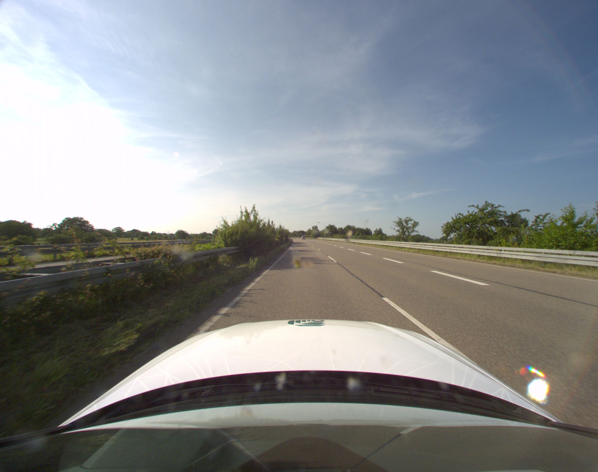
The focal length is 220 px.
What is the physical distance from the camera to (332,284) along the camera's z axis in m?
7.21

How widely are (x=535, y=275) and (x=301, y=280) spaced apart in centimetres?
894

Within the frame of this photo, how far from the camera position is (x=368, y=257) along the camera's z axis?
17.1m

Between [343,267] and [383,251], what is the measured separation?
1367cm

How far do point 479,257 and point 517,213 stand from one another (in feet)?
77.2

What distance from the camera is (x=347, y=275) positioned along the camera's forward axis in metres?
8.81

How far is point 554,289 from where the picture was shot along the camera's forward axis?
6.36 m

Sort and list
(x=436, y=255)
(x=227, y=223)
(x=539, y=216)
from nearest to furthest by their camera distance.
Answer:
(x=227, y=223) → (x=436, y=255) → (x=539, y=216)

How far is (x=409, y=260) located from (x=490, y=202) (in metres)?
23.5

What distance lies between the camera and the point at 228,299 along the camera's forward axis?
557 centimetres

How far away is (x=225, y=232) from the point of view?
1220 cm

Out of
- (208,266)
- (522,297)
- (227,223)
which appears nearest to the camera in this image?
(522,297)

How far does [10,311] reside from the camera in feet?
8.78

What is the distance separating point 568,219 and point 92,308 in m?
20.0

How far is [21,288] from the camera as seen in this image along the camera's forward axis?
2.74 m

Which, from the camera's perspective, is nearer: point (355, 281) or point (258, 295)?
point (258, 295)

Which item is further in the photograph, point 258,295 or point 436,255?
point 436,255

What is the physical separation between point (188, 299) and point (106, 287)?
4.52ft

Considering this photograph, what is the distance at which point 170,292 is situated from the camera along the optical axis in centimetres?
547

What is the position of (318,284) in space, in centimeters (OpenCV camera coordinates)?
(49, 158, 726)

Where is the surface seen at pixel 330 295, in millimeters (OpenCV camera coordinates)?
(726, 1579, 5878)

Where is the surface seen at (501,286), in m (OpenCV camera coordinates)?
(6.02, 1.56, 6.77)

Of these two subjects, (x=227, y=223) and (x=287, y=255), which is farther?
(x=287, y=255)
